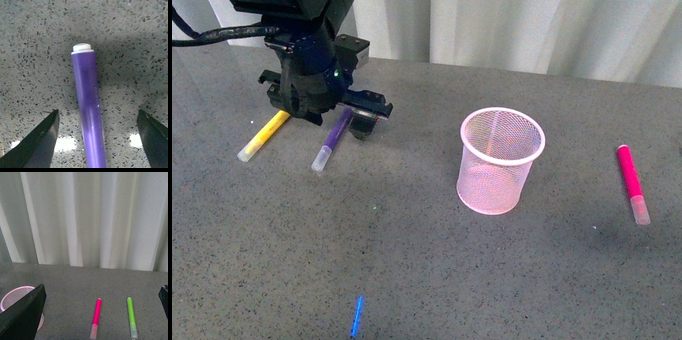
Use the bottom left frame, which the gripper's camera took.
How far forward along the approach axis does the green marker @ (131, 315) sit relative to the gripper's fingertips?
(A) 191 mm
(B) 379 mm
A
The green marker @ (131, 315), left of the hand or right of it?
(A) left
(B) right
B
